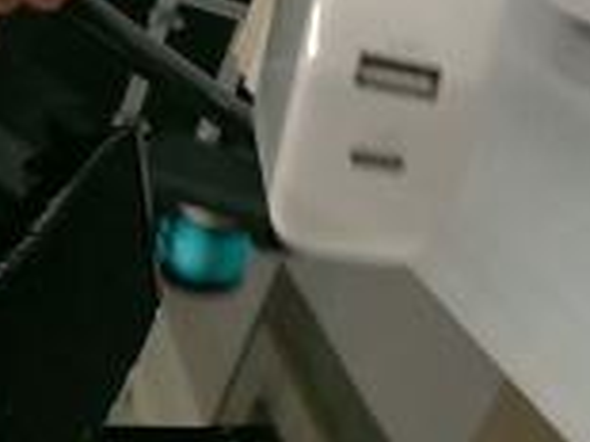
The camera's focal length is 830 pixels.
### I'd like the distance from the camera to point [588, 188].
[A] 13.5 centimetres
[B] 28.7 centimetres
[B]

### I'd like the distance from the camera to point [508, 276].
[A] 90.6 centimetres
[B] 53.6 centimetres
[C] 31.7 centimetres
[C]

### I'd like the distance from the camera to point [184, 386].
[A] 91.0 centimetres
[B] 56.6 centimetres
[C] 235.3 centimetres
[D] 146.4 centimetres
[C]

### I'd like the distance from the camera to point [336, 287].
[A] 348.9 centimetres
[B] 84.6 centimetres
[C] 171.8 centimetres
[C]

